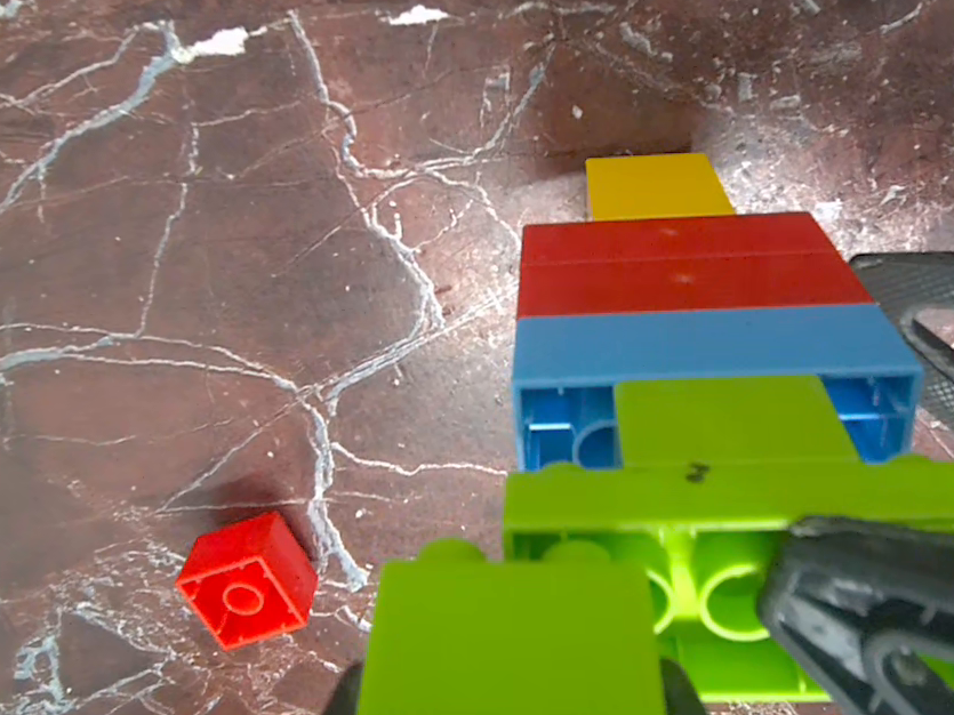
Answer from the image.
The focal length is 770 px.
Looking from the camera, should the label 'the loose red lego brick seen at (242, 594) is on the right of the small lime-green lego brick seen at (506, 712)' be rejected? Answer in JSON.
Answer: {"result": "yes"}
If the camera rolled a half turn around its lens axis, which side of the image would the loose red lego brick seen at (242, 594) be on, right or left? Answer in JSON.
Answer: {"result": "right"}
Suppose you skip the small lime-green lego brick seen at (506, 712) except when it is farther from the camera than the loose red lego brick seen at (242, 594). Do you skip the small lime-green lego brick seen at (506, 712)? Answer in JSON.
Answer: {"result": "yes"}
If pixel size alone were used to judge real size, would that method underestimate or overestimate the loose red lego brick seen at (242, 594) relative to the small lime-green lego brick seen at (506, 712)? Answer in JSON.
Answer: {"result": "underestimate"}
